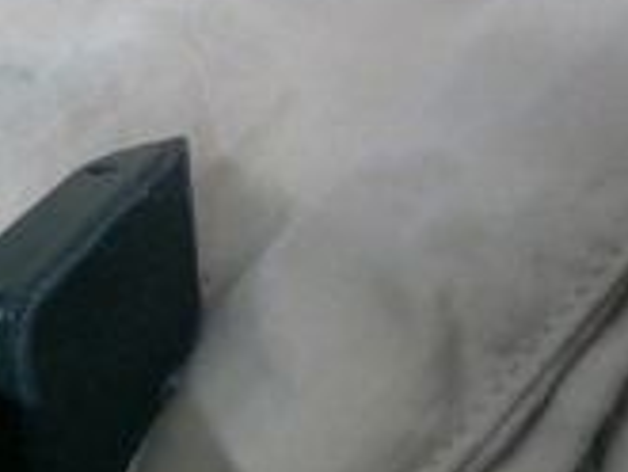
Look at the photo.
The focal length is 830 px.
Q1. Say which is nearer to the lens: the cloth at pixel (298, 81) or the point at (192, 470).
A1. The point at (192, 470)

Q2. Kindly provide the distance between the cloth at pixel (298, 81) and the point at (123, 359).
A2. 0.038 meters

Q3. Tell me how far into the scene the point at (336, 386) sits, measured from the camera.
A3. 0.078 meters

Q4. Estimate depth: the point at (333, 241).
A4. 0.079 meters

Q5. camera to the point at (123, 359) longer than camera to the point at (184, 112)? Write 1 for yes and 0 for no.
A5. 0

